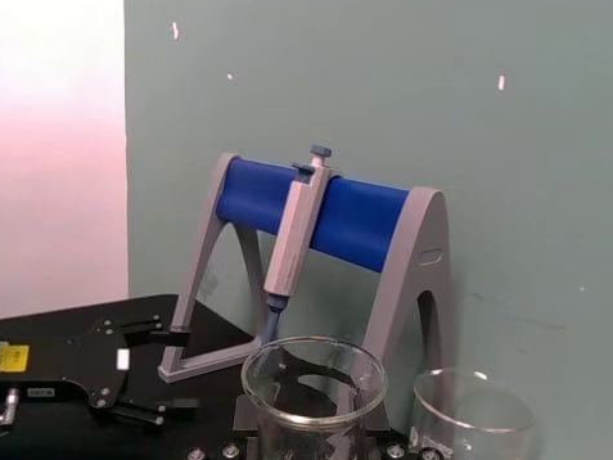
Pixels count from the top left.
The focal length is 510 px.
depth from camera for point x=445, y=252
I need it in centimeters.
40.6 cm
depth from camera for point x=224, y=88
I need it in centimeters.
74.7 cm
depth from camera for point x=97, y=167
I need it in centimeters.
101.2 cm
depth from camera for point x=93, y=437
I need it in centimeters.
47.2 cm
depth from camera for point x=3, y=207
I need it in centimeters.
92.7 cm
